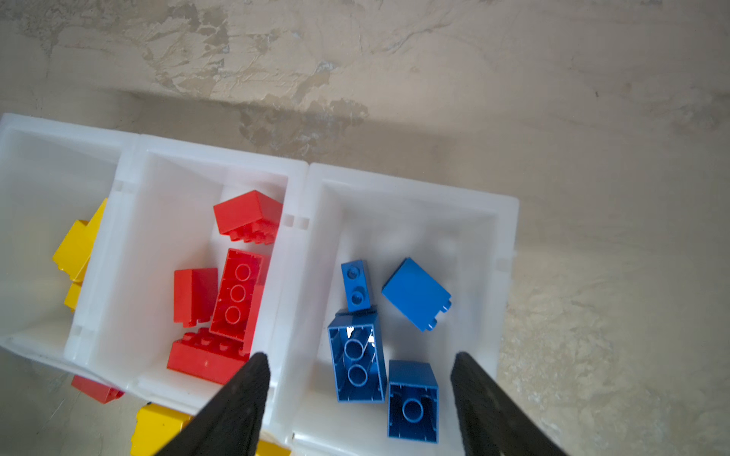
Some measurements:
1. Starting above the yellow square brick at x=69, y=296, does the gripper need to move right in the image to reach the blue studded plastic brick at x=414, y=387?
yes
2. With y measured upward from the image's bottom edge, is the y of the blue studded plastic brick at x=414, y=387 less than the y of the yellow square brick at x=69, y=296?
yes
3. If the image were mirrored left-to-right, which side would the yellow square brick at x=69, y=296 be on relative to the smaller slope-topped blue brick at x=411, y=288, left or right?
right
